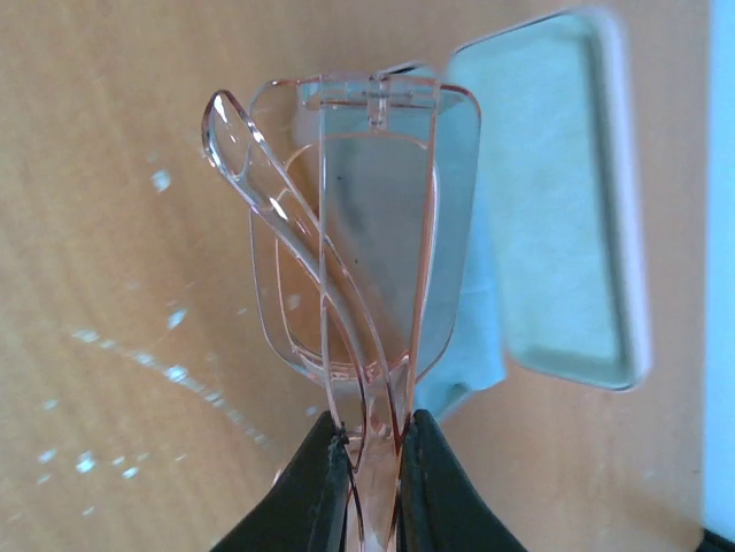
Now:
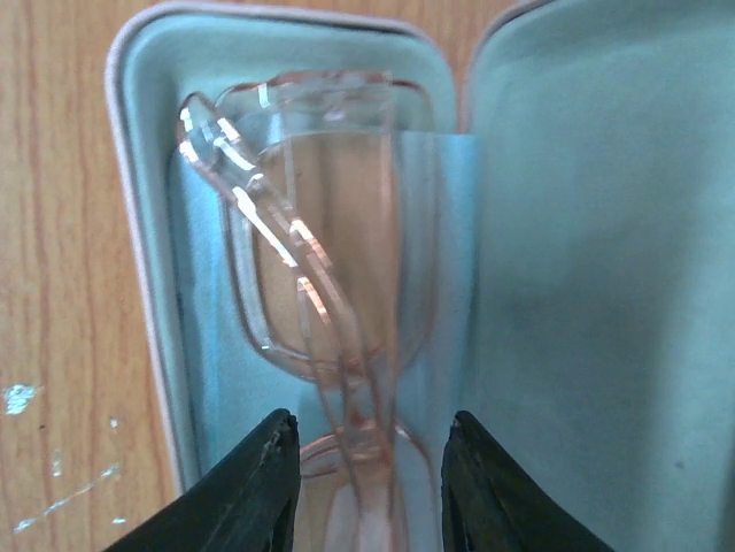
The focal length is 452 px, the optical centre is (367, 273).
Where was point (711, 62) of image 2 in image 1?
[549, 63]
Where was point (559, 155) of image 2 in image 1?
[497, 107]
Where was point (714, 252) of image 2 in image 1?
[569, 135]
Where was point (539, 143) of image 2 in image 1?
[486, 103]
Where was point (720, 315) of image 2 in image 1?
[578, 159]
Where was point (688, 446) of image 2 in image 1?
[581, 216]
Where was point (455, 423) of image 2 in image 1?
on the gripper
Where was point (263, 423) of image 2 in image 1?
on the gripper
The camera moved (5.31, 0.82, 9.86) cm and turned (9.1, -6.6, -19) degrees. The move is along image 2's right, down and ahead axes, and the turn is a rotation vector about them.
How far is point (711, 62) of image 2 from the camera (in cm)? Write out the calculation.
Same point in image 1: (549, 63)
Lens distortion: small
With the camera's turn undone = (549, 63) rotated by (-9.1, 6.6, 19) degrees = (650, 212)
Shift in y = 212 - 62 = 150 px
Pixels from centre = 212 - 273 = -61 px
Depth = (focal length * move down - pixels from centre * move ahead) / shift = (452 * 0.82 - (-61) * 9.86) / 150 = (370.64 - (-601.46)) / 150 = 972.1 / 150 = 6.5 cm
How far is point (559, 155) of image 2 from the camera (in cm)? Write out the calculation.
Same point in image 1: (497, 107)
Lens distortion: small
With the camera's turn undone = (497, 107) rotated by (-9.1, 6.6, 19) degrees = (585, 237)
Shift in y = 237 - 155 = 82 px
Pixels from centre = 237 - 273 = -36 px
Depth = (focal length * move down - pixels from centre * move ahead) / shift = (452 * 0.82 - (-36) * 9.86) / 82 = (370.64 - (-354.96)) / 82 = 725.6 / 82 = 8.8 cm
